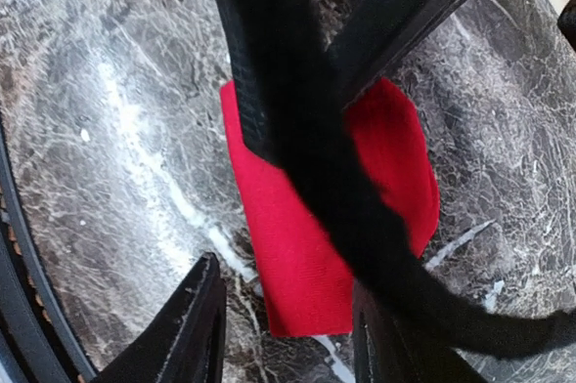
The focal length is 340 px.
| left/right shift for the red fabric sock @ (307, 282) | 0.5 centimetres to the right |
